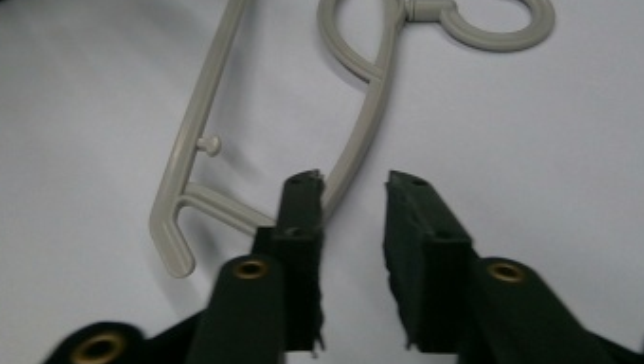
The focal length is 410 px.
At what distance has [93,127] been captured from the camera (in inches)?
8.87

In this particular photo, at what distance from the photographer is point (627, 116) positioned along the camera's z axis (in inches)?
7.53

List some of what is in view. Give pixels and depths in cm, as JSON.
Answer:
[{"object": "curved shoulder bar", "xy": [366, 126], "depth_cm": 19.6}]

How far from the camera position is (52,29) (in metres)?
0.28

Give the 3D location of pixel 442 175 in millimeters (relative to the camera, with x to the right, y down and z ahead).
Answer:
(53, -3, 184)

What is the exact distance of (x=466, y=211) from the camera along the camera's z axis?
0.17m

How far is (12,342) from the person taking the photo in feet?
0.53

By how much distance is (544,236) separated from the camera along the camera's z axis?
0.16m

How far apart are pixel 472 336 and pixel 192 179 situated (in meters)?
0.16

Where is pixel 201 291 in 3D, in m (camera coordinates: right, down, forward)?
(-0.049, 0.044, 0.166)

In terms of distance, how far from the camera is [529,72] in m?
0.21

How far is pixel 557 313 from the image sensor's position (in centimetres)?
6.2

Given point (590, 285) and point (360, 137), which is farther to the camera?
point (360, 137)

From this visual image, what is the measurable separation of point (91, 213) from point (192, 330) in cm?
15.3

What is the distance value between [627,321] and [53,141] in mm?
275

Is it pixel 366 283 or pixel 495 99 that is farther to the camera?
pixel 495 99

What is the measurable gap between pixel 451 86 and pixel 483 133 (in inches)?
1.33

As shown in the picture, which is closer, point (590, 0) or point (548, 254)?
point (548, 254)
